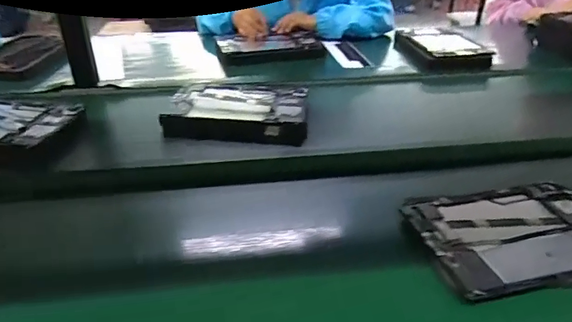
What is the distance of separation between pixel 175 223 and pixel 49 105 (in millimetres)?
347

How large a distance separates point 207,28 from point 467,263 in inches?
33.11

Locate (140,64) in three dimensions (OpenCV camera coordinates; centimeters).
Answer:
(-32.0, -21.2, 96.3)

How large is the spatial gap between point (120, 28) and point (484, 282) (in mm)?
2213

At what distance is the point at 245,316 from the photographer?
1.620 feet

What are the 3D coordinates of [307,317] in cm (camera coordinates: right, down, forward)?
(2.4, 17.9, 50.0)

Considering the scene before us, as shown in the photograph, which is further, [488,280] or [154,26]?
[154,26]

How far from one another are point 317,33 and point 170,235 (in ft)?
1.895

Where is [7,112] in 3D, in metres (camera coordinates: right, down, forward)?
(-0.452, -0.079, 0.711)

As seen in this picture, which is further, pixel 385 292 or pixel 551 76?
pixel 551 76

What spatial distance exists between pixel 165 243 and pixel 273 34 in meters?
0.543

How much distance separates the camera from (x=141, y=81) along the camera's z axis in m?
0.875

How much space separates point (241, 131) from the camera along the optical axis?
721 mm

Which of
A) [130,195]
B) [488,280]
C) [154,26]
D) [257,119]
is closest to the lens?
[488,280]

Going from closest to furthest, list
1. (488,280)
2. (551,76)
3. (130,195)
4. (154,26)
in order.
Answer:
1. (488,280)
2. (130,195)
3. (551,76)
4. (154,26)

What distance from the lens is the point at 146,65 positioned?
96.5 cm

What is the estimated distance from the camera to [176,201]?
3.087 ft

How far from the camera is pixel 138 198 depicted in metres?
0.874

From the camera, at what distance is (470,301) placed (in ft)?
1.414

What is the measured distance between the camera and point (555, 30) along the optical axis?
0.969m

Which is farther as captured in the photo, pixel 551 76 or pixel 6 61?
pixel 551 76

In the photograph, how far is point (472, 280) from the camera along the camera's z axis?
439 mm

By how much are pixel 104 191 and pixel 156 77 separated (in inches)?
10.53
